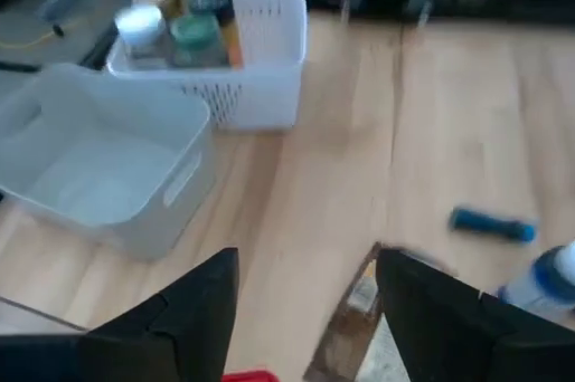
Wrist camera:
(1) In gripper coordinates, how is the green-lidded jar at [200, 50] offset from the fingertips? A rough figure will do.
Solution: The arm brings its fingertips to the green-lidded jar at [200, 50] by translating the gripper 81mm to the left, 75mm up and 261mm forward.
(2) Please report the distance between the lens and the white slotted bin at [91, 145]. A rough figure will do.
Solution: The white slotted bin at [91, 145] lies at roughly 406mm from the camera.
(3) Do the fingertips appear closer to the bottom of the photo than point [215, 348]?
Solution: No.
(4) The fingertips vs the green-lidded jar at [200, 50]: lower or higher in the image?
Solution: In the image, the fingertips appear lower than the green-lidded jar at [200, 50].
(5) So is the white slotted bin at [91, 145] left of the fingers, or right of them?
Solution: Measured against the claw, the white slotted bin at [91, 145] lies left.
